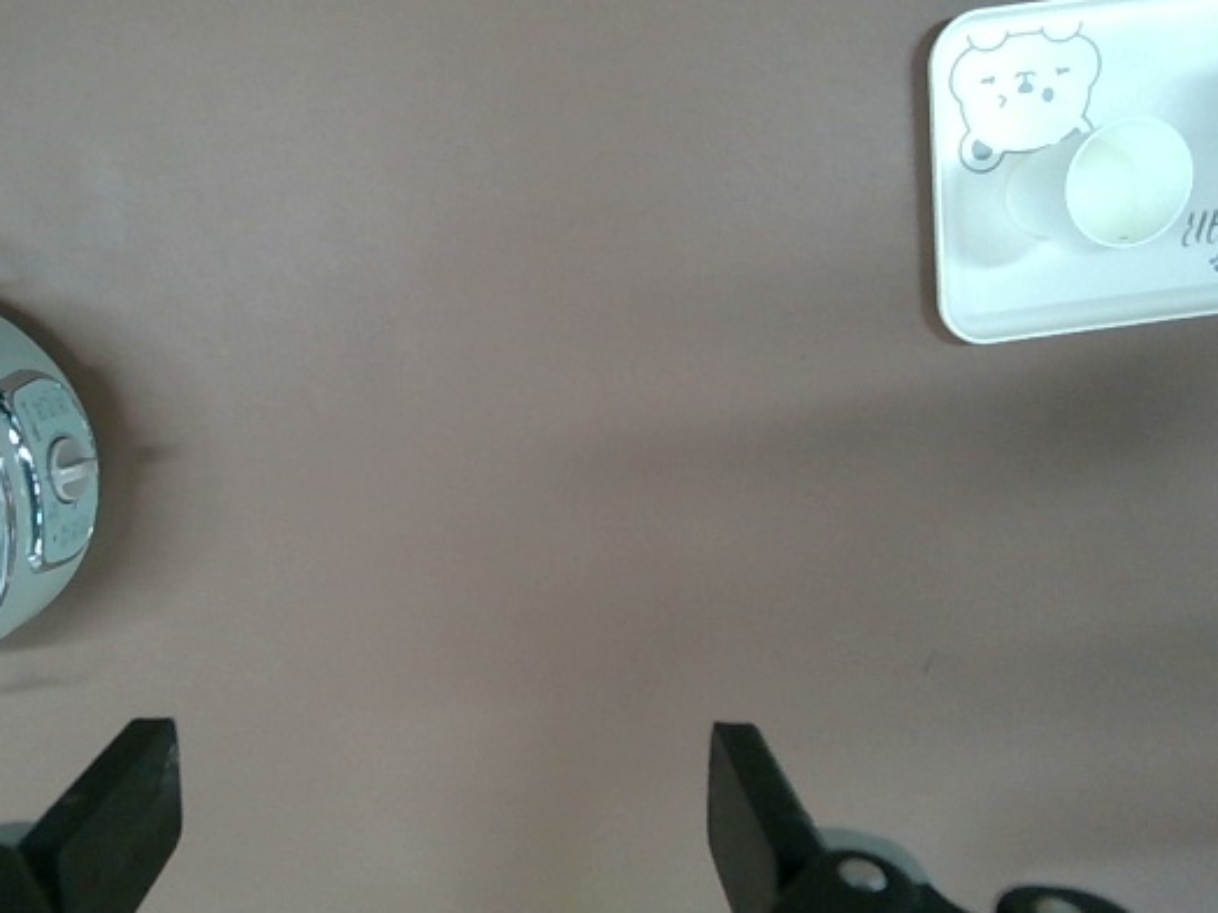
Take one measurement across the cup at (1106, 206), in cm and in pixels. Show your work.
Actual span ≈ 7.2 cm
Edge pixels: (1083, 135), (1120, 247)
Span in pixels = √((1120 − 1083)² + (247 − 135)²) = 118 px
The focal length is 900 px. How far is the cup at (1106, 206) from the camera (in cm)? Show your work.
Distance = focal length × actual span / span in pixels = 900 × 7.2 / 118 = 54.9 cm
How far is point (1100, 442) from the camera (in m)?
0.651
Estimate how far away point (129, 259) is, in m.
0.611
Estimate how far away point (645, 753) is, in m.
0.685
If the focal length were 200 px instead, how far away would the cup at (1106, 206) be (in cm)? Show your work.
Distance = focal length × actual span / span in pixels = 200 × 7.2 / 118 = 12.2 cm
